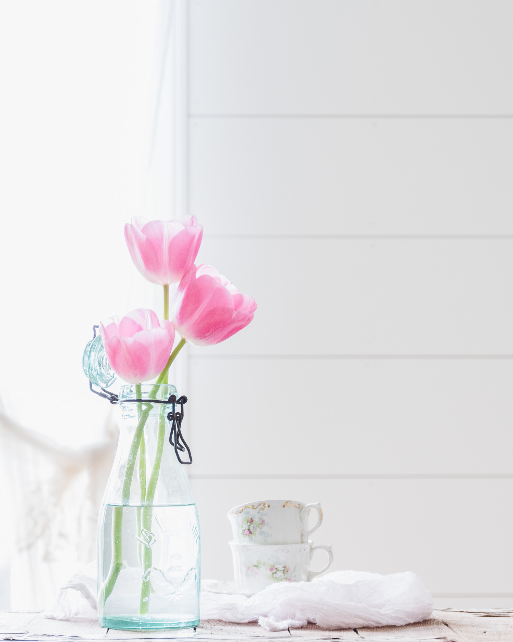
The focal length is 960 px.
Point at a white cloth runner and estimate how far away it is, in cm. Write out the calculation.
Location: (291, 603)
Endpoints: (47, 612), (432, 603)
Size in the image = √((432 − 47)² + (612 − 603)²) = 385 px
Physical size ≈ 32.9 cm
Distance = focal length × physical size ÷ size in the image = 960 × 32.9 ÷ 385 = 82.0 cm
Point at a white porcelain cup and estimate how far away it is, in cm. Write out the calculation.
Location: (274, 564)
Endpoints: (233, 569), (332, 558)
Size in the image = √((332 − 233)² + (569 − 558)²) = 100 px
Physical size ≈ 9.3 cm
Distance = focal length × physical size ÷ size in the image = 960 × 9.3 ÷ 100 = 89.3 cm
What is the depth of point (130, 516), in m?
0.757
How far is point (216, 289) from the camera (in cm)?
76.1
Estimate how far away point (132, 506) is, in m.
0.759
